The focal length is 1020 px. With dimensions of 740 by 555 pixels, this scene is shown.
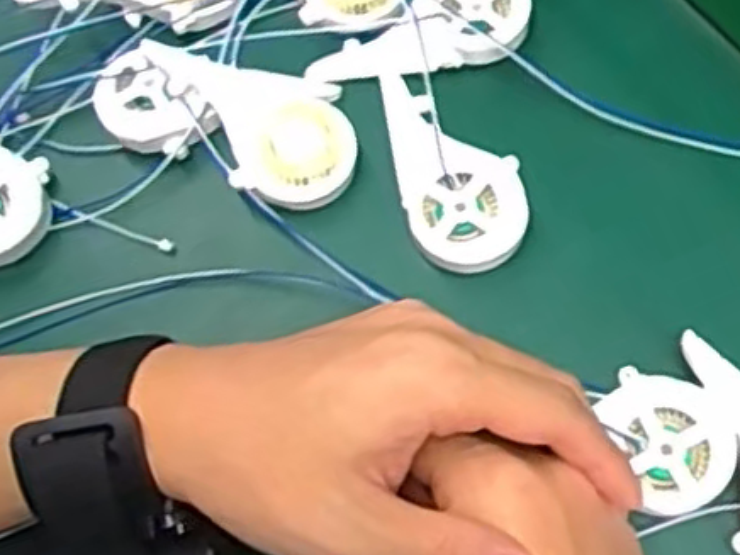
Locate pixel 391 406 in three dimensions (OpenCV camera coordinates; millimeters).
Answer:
(6, 35, 282)

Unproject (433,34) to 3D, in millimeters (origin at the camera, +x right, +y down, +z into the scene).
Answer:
(26, -99, 413)

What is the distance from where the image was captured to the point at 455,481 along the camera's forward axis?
11.47 inches

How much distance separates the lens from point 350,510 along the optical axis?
10.78 inches

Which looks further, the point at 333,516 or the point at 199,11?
the point at 199,11

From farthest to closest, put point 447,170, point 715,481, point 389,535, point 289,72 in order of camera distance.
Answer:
point 289,72 > point 447,170 > point 715,481 > point 389,535

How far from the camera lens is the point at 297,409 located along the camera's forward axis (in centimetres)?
28.5

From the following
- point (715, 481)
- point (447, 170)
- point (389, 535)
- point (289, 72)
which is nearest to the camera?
point (389, 535)

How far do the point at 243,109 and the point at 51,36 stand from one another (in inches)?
3.43

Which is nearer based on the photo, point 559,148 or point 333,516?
point 333,516

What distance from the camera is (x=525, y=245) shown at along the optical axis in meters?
0.389

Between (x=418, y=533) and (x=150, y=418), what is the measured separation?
8.2 cm

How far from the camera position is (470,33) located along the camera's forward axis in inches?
16.17

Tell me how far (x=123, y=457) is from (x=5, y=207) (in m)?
0.156

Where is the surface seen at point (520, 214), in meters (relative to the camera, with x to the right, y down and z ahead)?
(0.056, -0.024, 0.378)

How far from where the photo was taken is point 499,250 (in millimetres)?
373

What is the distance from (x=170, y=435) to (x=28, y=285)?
5.74 inches

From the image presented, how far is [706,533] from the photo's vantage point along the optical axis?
336mm

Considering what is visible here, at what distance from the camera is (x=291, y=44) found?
0.422 meters

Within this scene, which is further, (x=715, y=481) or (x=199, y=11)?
(x=199, y=11)

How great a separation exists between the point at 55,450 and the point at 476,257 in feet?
0.519

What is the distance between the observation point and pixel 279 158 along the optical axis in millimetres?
403

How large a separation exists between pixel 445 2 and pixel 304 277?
128 mm
